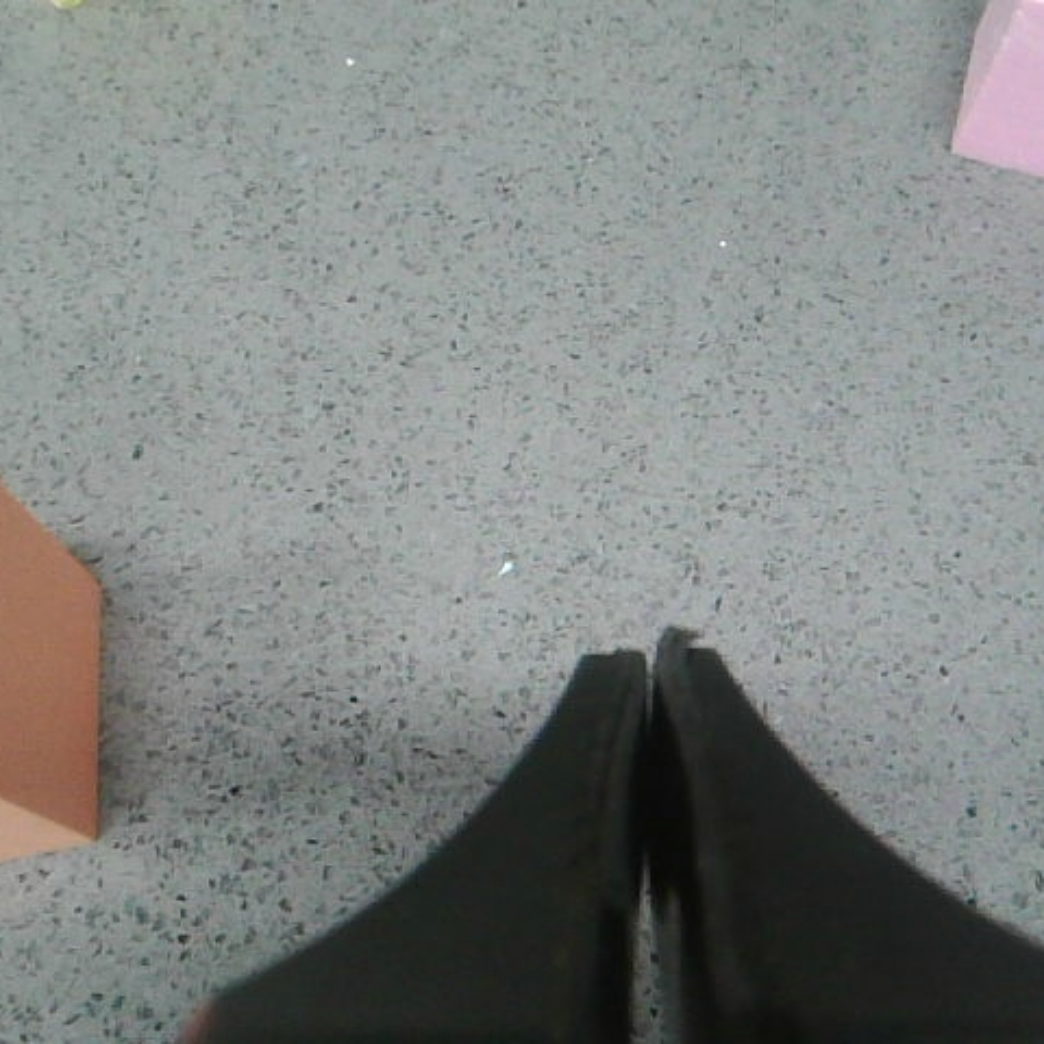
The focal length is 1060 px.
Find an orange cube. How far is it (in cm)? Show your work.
Pixel: (25, 603)
Edges: (26, 512), (26, 853)
Size in pixels = 853 − 512 = 341 px
Physical size ≈ 6.9 cm
Depth = focal length × physical size / size in pixels = 1060 × 6.9 / 341 = 21.4 cm
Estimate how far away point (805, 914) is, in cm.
6.8
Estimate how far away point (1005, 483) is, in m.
0.289
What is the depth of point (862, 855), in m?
0.076
